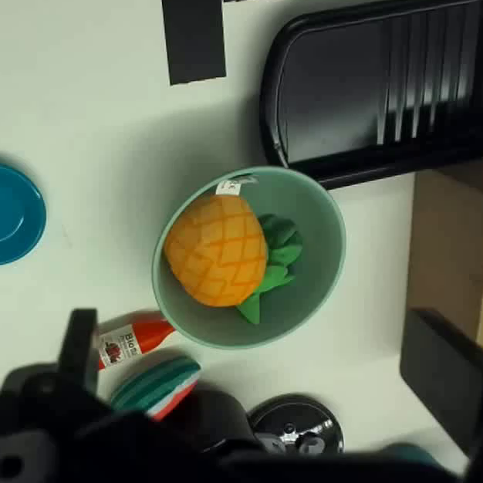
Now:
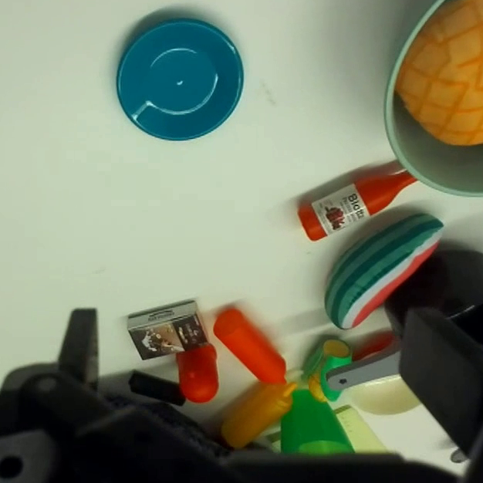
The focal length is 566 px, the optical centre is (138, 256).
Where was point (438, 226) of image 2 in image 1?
[196, 368]
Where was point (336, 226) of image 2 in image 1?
[113, 360]
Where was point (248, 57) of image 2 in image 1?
[52, 205]
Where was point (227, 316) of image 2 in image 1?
hidden
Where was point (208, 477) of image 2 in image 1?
on the gripper
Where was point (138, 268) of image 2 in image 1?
out of view
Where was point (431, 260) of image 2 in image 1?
[189, 398]
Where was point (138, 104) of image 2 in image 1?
out of view
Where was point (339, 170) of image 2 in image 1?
[121, 310]
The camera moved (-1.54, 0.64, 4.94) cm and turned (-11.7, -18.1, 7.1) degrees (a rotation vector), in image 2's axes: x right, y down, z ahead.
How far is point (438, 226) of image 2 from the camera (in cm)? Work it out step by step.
In image 1: (196, 368)
Lens distortion: small
Without the rotation = (196, 368) rotated by (11.7, 18.1, -7.1) degrees = (394, 235)
Parallax in x = 394 - 438 = -44 px
Pixels from centre = 394 - 138 = 256 px
Depth = (focal length * move right - pixels from centre * move ahead) / parallax = (566 * (-1.54) - 256 * 4.94) / (-44) = (-871.64 - 1264.64) / (-44) = -2136.28 / (-44) = 48.6 cm
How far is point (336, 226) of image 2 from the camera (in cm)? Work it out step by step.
In image 1: (113, 360)
Lens distortion: small
Without the rotation = (113, 360) rotated by (11.7, 18.1, -7.1) degrees = (301, 235)
Parallax in x = 301 - 336 = -35 px
Pixels from centre = 301 - 138 = 163 px
Depth = (focal length * move right - pixels from centre * move ahead) / parallax = (566 * (-1.54) - 163 * 4.94) / (-35) = (-871.64 - 805.22) / (-35) = -1676.86 / (-35) = 47.9 cm
